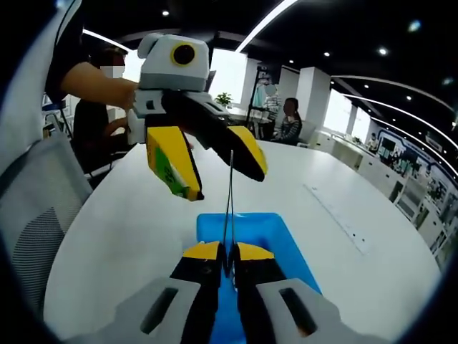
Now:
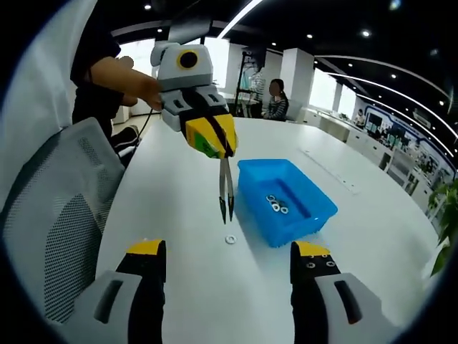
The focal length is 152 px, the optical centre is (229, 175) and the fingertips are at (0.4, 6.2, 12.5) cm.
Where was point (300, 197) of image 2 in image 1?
[285, 271]
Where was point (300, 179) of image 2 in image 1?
[288, 247]
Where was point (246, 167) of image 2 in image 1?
[208, 224]
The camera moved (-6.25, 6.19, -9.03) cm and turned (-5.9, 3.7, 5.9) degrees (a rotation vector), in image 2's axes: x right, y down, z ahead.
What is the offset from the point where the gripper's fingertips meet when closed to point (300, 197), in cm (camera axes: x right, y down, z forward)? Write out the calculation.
Same point in image 1: (285, 271)
Lens distortion: too large to triangulate
Estimated depth ≈ 27.1 cm
Right of the camera ≈ 13.9 cm
Down from the camera ≈ 4.4 cm
From the fingertips = (right, down, depth) − fingertips = (13.9, 4.4, 27.1) − (0.4, 6.2, 12.5) = (13.5, -1.8, 14.6) cm
Between the fingers? no
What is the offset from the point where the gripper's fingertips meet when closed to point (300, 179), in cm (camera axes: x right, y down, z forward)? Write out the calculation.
Same point in image 1: (288, 247)
Lens distortion: too large to triangulate
Estimated depth ≈ 27.5 cm
Right of the camera ≈ 13.8 cm
Down from the camera ≈ 0.9 cm
From the fingertips = (right, down, depth) − fingertips = (13.8, 0.9, 27.5) − (0.4, 6.2, 12.5) = (13.4, -5.3, 15.0) cm
Between the fingers? no
